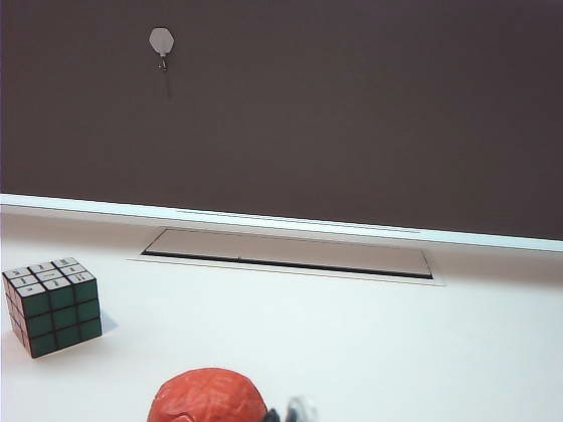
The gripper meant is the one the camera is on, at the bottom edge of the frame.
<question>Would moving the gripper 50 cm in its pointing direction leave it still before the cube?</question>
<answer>No</answer>
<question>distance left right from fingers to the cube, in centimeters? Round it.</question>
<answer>22 cm left</answer>
